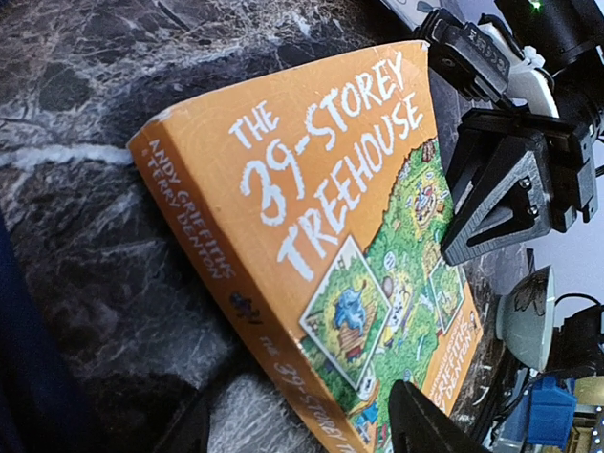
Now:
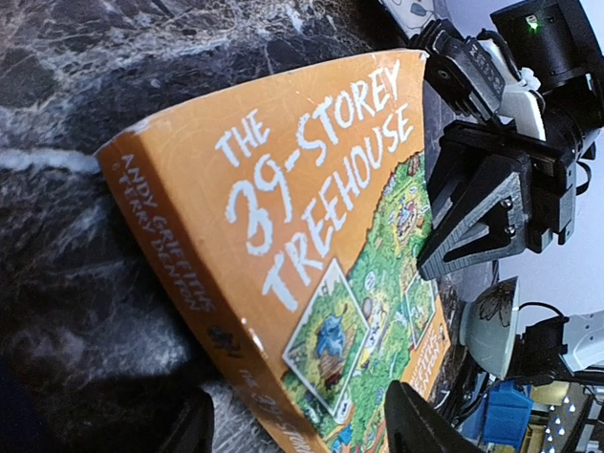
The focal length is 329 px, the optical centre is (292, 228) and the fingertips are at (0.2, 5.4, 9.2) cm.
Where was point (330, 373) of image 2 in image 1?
[351, 346]
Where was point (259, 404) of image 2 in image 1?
[282, 376]
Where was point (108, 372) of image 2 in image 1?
[140, 343]
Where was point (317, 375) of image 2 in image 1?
[337, 345]
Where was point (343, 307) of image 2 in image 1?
[362, 282]
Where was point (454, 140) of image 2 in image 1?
[471, 127]
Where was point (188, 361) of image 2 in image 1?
[216, 337]
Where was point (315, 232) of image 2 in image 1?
[329, 210]
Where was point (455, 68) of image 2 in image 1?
[457, 54]
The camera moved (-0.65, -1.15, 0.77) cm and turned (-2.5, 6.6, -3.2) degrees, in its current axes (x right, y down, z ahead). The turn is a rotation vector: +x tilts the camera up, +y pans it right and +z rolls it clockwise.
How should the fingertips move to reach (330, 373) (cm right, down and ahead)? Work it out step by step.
Match in image 1: (351, 346)
Lens distortion: too large to triangulate
Depth by eye: about 10.1 cm
Right of the camera: about 1.3 cm
Down from the camera: about 4.8 cm
Offset = (right, down, depth) - fingertips = (1.3, 4.8, 10.1) - (0.2, 5.4, 9.2) = (1.1, -0.6, 0.9) cm
Between the fingers? maybe
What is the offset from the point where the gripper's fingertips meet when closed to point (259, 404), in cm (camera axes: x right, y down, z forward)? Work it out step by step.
Match in image 1: (282, 376)
Lens distortion: too large to triangulate
Depth by eye: about 9.5 cm
Right of the camera: about -1.0 cm
Down from the camera: about 5.6 cm
Offset = (right, down, depth) - fingertips = (-1.0, 5.6, 9.5) - (0.2, 5.4, 9.2) = (-1.2, 0.2, 0.3) cm
Between the fingers? yes
